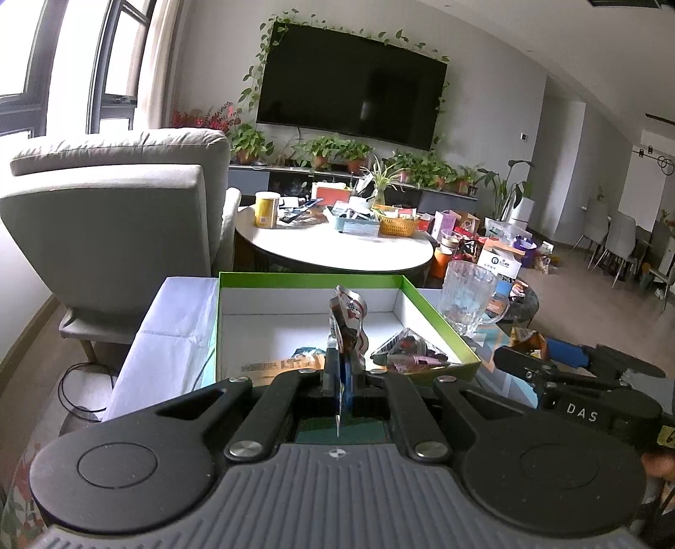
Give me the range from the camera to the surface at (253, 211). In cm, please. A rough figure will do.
approx. 122 centimeters
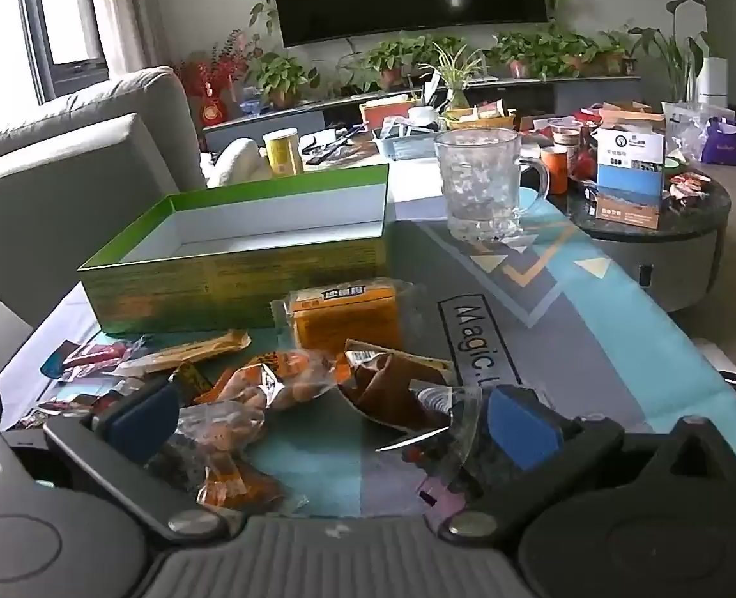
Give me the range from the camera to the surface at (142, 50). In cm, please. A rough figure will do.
approx. 210 centimeters
